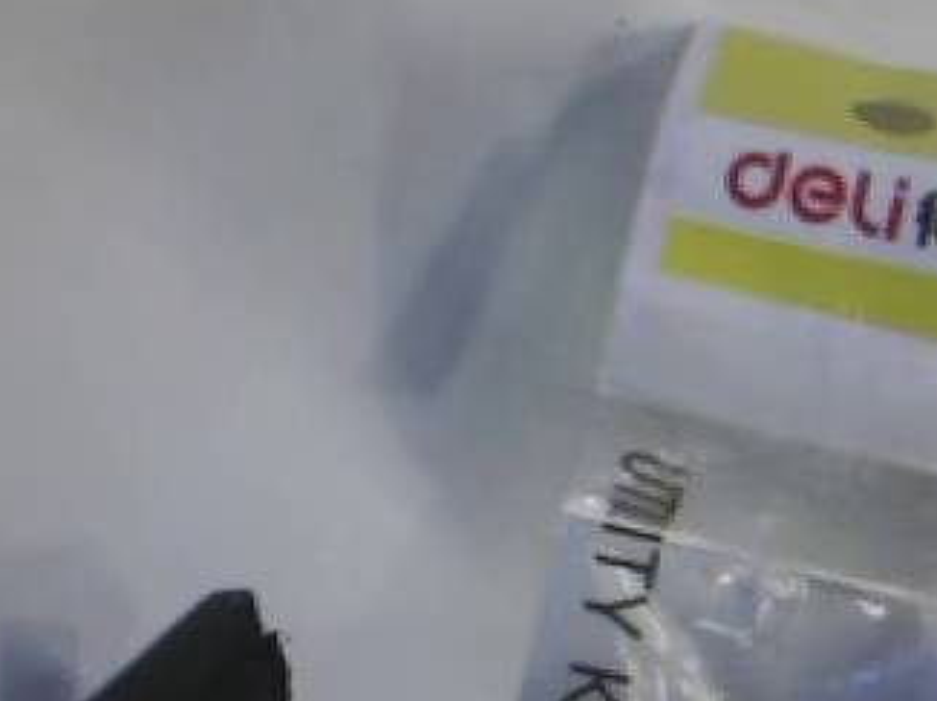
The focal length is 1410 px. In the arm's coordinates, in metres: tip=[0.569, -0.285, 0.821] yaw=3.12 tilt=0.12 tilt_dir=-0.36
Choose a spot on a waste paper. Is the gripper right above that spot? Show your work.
Waste paper: pixel (802, 529)
Going straight down, the gripper lands at: (609, 612)
Offset right in the picture ≈ 0.016 m
Offset up in the picture ≈ 0.009 m
Picture right, in the arm's axes = (cos(yaw), sin(yaw)) = (cos(3.12), sin(3.12)) = (-1.000, 0.022)
Picture up, in the arm's axes = (-sin(yaw), cos(yaw)) = (-0.022, -1.000)
Move = offset right · picture right + offset up · picture up = 0.016 · (-1.000, 0.022) + 0.009 · (-0.022, -1.000) = (-0.016, -0.009) m
Target = tip + move = (0.569, -0.285) + (-0.016, -0.009) = (0.553, -0.294) m
Distance to move = √((-0.016)² + (-0.009)²) = 0.018 m
Lined up (within 0.02 m)? 0.018 < 0.02, so yes
